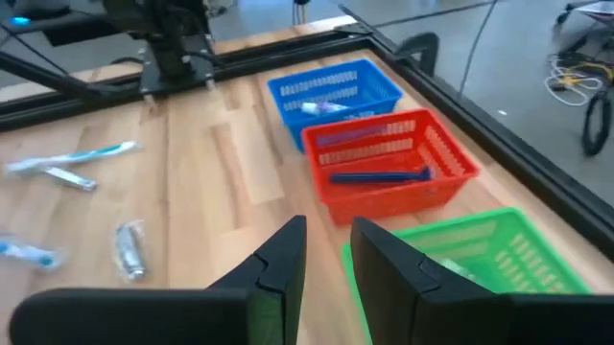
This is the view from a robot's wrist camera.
[request] Moving the green basket seen at (x=480, y=254) which way, left or right, would make it less off-centre in the picture?
[reply] left
[request] Which side edge, right or left, could the green basket seen at (x=480, y=254) reach with the shorter sideways trip?
[reply] right
